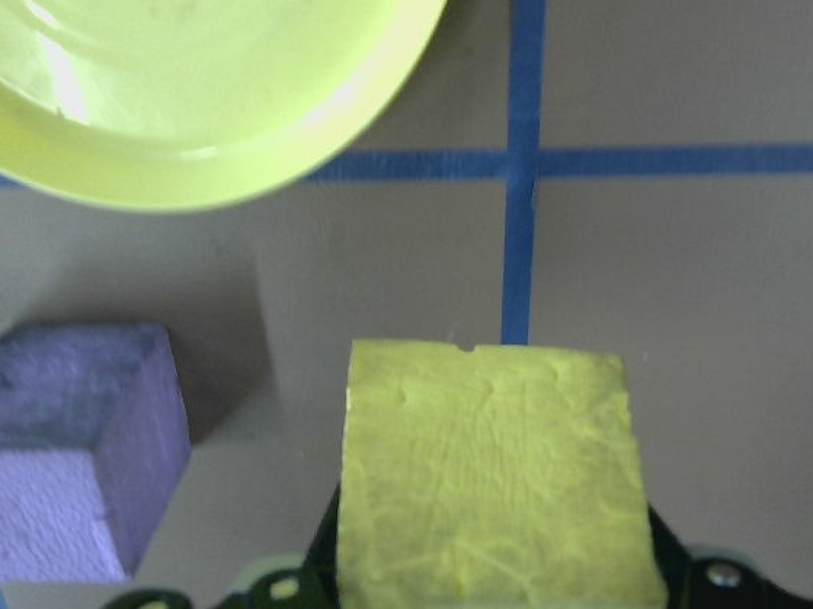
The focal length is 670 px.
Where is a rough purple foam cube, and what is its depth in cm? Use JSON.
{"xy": [76, 445], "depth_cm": 19.1}
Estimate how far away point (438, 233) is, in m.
0.229
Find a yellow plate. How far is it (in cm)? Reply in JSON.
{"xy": [163, 60], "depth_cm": 19.7}
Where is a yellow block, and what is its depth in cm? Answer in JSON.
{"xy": [493, 489], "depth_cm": 12.6}
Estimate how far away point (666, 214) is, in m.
0.225
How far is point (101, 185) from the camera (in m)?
0.199
